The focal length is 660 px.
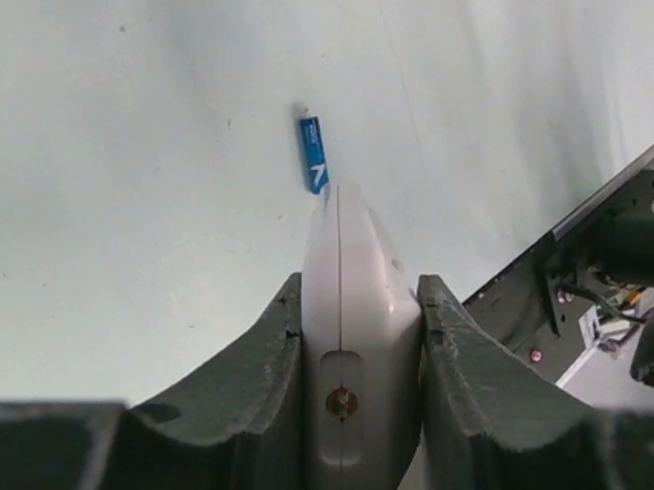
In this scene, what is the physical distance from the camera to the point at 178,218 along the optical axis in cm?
32.2

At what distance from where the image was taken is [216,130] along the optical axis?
0.330 metres

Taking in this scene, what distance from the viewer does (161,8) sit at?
0.306m

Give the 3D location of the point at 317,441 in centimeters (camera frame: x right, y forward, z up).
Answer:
(-0.1, 10.8, -3.1)

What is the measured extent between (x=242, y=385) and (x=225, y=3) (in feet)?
0.907

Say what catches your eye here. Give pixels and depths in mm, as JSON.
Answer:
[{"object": "remote", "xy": [353, 345], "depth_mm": 106}]

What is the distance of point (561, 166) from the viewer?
0.522 m

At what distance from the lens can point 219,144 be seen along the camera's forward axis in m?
0.332

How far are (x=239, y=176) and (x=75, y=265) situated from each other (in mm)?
90

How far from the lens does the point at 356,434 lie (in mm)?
107

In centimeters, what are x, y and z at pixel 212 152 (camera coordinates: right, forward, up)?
(-5.6, 33.0, 4.6)

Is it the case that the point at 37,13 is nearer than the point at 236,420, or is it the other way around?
the point at 236,420

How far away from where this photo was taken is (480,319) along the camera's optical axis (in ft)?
1.542

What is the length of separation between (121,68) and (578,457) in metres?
0.294

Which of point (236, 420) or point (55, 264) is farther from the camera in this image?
point (55, 264)

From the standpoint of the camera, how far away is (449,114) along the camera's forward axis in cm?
43.3

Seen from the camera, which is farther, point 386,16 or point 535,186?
point 535,186
